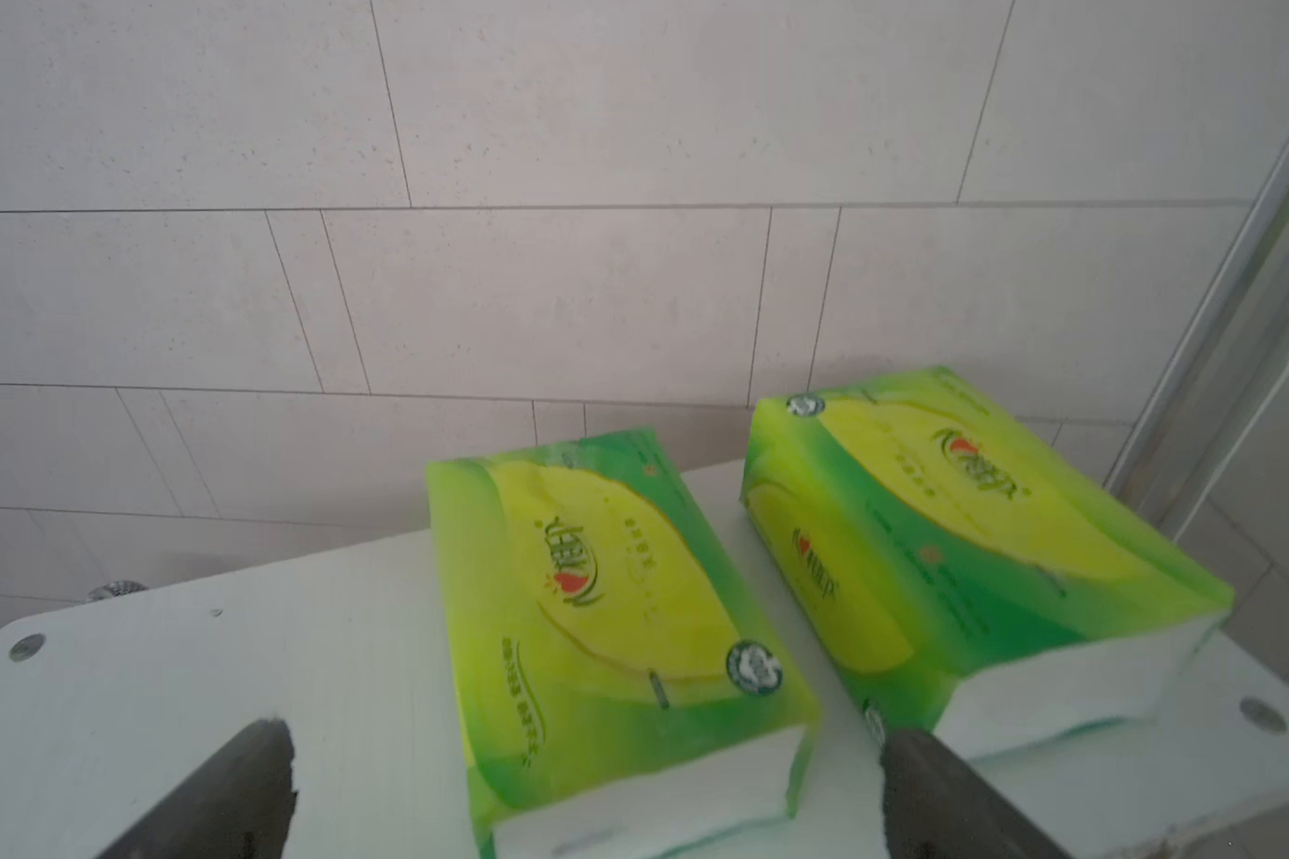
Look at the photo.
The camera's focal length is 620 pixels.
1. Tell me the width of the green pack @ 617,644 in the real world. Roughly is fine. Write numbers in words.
Ninety-six millimetres
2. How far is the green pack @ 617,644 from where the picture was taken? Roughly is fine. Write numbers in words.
One hundred eighty-seven millimetres
